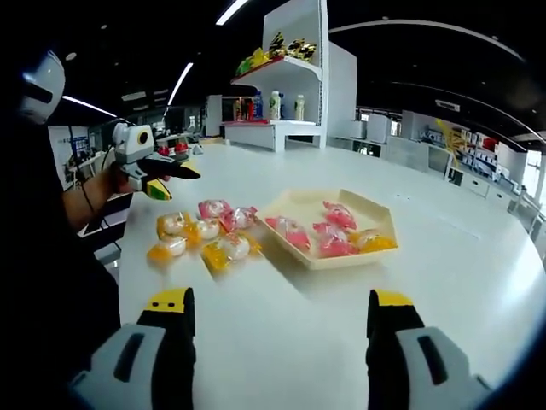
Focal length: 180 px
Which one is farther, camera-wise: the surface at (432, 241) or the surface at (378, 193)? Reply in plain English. Farther: the surface at (378, 193)
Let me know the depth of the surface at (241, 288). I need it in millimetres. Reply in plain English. Roughly 172 millimetres from the viewpoint.
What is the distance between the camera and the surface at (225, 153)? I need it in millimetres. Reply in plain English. That's 873 millimetres.
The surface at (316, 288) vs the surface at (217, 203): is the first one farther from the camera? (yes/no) no
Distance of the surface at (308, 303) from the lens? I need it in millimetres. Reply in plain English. I'd estimate 156 millimetres.
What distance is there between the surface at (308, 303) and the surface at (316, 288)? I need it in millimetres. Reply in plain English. It's about 22 millimetres.
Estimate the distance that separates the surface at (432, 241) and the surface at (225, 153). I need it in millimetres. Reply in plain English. Best guess: 912 millimetres.
